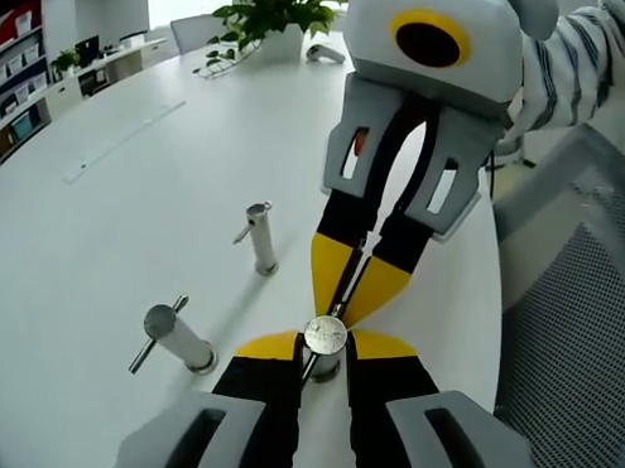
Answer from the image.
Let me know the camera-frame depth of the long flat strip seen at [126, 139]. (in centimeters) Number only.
37.1
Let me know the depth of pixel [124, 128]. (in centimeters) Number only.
40.6
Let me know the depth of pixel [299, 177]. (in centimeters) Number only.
30.0
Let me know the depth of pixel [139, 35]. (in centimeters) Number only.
228.3
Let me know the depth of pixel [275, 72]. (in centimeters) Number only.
61.7
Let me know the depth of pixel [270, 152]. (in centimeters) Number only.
33.4
